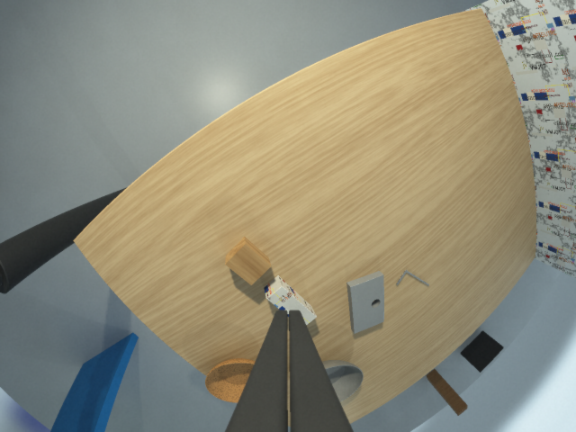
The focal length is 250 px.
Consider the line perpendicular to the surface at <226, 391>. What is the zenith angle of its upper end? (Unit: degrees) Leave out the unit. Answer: 51
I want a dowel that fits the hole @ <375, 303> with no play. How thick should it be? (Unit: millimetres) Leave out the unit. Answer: 17
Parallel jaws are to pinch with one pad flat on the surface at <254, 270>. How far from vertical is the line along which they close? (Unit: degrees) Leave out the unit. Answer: 0
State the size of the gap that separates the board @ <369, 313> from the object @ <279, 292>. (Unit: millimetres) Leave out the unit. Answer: 63
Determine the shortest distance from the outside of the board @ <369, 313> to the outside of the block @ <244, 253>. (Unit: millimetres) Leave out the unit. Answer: 133
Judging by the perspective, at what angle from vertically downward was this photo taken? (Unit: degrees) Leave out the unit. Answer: 19
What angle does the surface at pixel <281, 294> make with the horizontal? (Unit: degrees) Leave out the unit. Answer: 1
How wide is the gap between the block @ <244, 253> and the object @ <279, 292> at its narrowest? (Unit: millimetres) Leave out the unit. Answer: 28
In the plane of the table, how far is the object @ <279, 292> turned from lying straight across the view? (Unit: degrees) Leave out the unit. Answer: 50
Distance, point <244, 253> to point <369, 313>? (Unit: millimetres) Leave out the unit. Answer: 242
